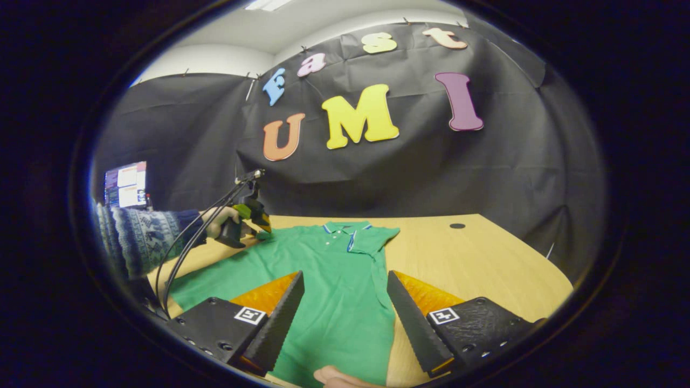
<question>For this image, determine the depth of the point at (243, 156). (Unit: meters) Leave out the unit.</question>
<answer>0.982</answer>
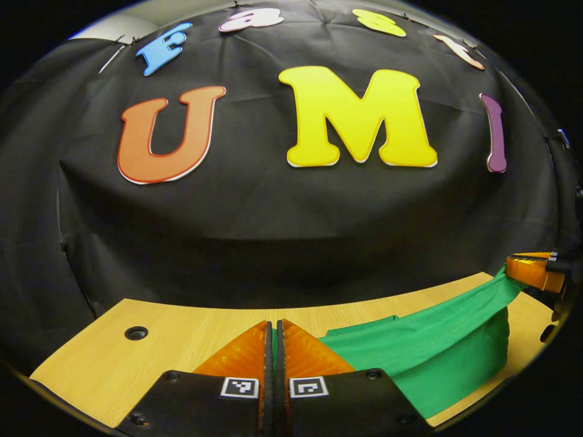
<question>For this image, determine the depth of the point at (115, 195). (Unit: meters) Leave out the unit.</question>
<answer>0.385</answer>
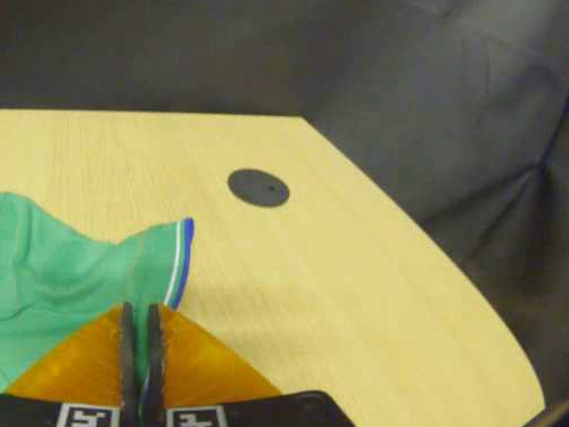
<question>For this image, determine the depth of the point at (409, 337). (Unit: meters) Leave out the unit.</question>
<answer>0.243</answer>
